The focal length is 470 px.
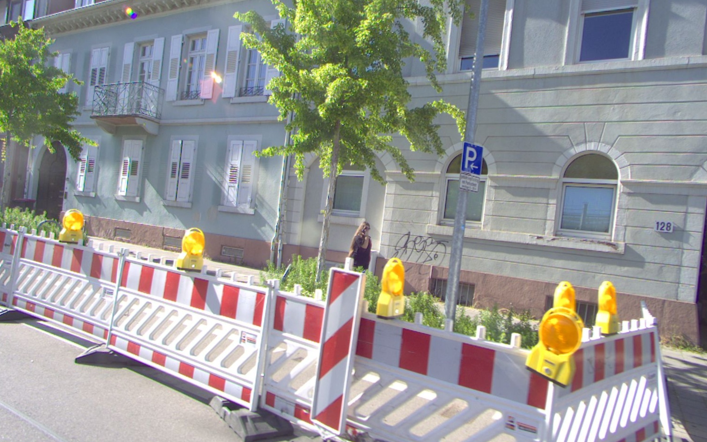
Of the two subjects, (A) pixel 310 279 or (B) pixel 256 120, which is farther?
(B) pixel 256 120

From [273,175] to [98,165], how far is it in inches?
346

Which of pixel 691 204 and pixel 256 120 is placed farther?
pixel 256 120

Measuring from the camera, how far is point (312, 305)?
7.07 metres

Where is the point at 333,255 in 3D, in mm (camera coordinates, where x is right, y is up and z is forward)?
(-525, -899, 12585)

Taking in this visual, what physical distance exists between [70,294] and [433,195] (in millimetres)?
7622

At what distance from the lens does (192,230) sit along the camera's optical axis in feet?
50.3

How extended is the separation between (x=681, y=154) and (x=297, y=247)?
9146mm

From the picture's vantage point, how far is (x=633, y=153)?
909cm

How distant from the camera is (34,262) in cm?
577

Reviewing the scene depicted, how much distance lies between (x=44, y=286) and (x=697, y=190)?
39.5 feet

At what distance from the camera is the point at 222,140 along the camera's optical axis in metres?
14.9

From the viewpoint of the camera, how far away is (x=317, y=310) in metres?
6.94

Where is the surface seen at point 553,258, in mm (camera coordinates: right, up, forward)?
(4184, -764, 9650)

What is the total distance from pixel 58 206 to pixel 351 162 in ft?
55.8

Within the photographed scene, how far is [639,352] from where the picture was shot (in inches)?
144

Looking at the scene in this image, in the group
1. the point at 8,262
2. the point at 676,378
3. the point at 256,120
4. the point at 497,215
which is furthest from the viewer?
the point at 256,120

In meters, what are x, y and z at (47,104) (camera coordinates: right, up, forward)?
(-8.64, 3.14, 13.45)

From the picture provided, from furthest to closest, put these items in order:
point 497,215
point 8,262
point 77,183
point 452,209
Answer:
point 77,183 → point 452,209 → point 497,215 → point 8,262

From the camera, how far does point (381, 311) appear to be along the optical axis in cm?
737

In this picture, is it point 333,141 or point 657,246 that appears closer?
point 333,141

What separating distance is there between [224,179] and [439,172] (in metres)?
7.12

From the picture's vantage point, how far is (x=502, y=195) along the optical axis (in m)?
10.3
